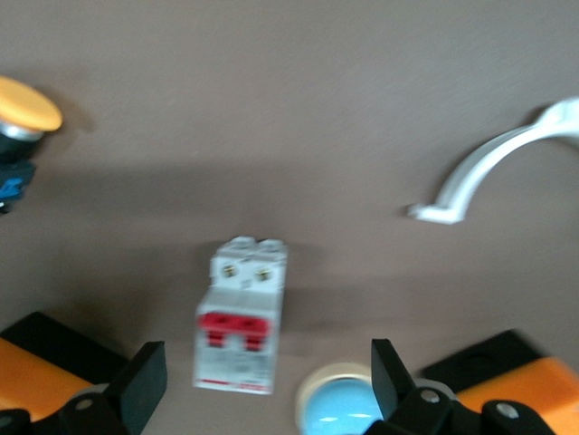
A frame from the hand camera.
Which lies at the greater depth: point [76, 297] or point [400, 112]?
point [76, 297]
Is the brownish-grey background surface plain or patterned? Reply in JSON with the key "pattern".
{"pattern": "plain"}
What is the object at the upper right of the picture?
It is a curved, white or silver piece that looks like a handle.
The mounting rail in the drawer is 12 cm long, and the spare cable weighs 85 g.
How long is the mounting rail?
12 cm
Under 300 millimeters from the camera, the white red-levered circuit breaker at pixel [239, 315]?
yep
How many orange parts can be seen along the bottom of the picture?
two
Point [46, 266]: less than 400 millimeters from camera?
yep
